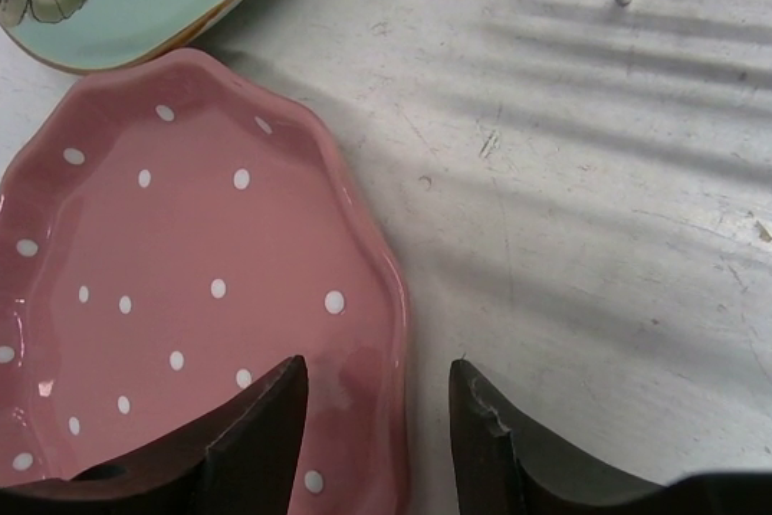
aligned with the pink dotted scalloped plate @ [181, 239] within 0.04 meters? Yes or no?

No.

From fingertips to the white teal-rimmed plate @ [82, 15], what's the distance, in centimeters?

17.4 centimeters.

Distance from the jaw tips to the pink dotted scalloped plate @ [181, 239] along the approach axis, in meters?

0.055 meters.

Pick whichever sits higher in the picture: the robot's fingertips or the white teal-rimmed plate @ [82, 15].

The white teal-rimmed plate @ [82, 15].

